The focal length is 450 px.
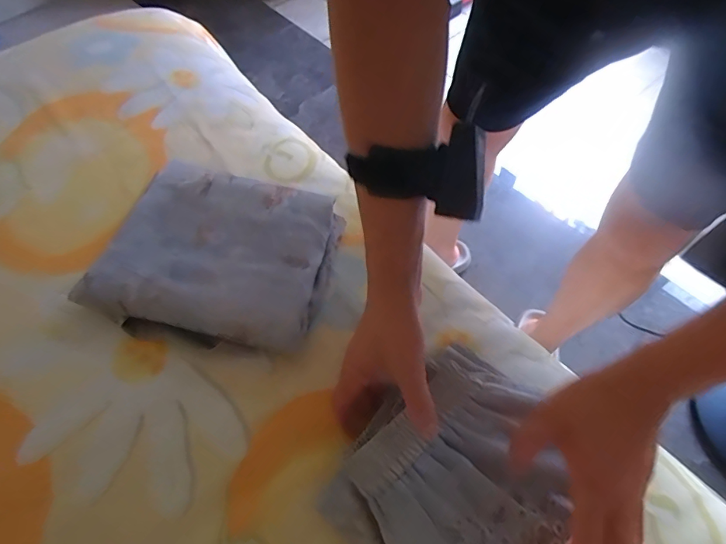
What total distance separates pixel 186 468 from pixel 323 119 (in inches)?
42.42

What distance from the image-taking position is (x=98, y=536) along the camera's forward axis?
1.322 feet

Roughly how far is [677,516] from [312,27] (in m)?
1.618

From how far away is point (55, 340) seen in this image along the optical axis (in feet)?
1.670

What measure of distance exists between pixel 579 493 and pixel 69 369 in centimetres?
51.1

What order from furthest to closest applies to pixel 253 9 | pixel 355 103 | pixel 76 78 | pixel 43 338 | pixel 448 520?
pixel 253 9 → pixel 76 78 → pixel 43 338 → pixel 448 520 → pixel 355 103

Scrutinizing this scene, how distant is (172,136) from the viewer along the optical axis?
636 mm

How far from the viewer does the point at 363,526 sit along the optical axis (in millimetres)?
383

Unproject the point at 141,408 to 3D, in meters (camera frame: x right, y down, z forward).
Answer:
(-0.229, 0.141, 0.463)

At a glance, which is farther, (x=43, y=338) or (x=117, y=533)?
(x=43, y=338)

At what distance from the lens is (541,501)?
390mm

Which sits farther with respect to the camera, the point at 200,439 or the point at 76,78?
the point at 76,78

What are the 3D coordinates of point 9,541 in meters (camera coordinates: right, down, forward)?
(-0.314, 0.240, 0.398)

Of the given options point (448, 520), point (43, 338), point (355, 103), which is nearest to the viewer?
point (355, 103)

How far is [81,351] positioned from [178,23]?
2.284ft

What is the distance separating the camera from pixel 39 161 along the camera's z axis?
2.022 ft

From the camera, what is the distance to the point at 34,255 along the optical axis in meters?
0.548

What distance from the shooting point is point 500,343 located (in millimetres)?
517

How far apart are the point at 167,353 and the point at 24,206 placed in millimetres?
301

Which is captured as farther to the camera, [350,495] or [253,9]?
[253,9]

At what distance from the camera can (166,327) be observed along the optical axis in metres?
0.486

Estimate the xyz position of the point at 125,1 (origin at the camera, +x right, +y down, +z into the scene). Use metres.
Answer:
(-1.057, -1.204, 1.993)

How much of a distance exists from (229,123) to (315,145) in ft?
0.443
